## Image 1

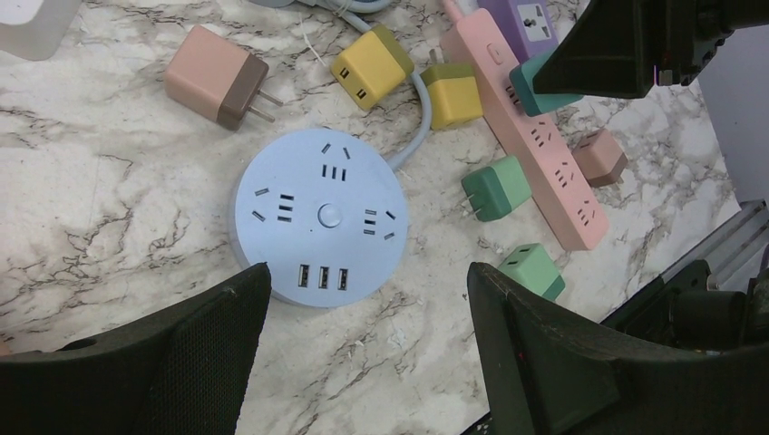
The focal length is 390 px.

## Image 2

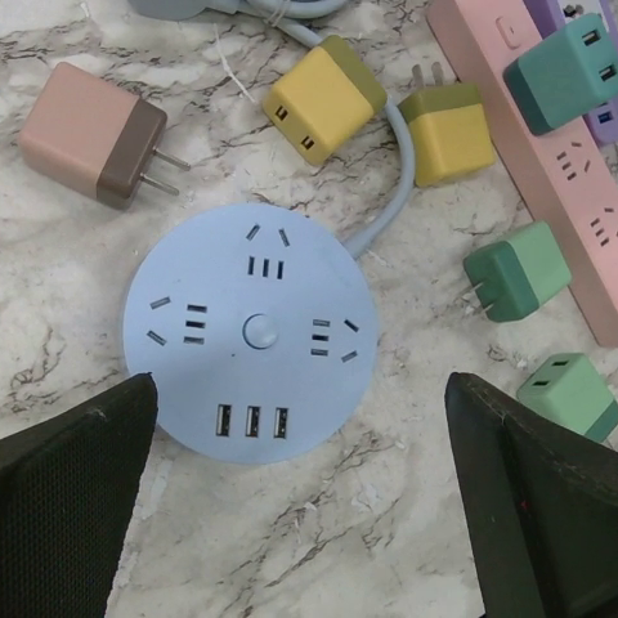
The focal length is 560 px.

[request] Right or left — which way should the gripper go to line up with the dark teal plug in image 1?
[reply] Right.
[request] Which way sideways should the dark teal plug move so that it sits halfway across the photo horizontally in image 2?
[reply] Left.
